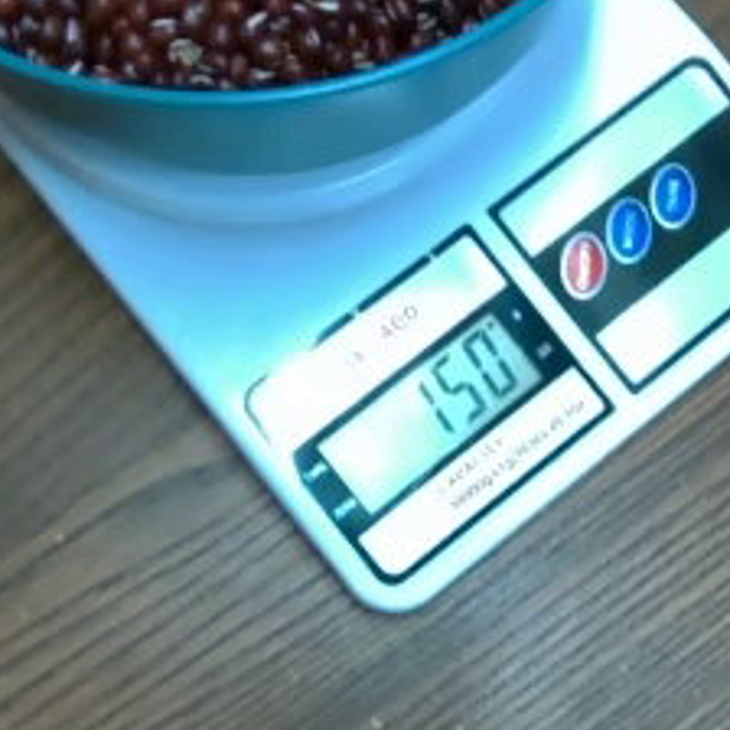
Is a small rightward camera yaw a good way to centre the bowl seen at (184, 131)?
no
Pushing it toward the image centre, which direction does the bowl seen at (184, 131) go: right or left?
right
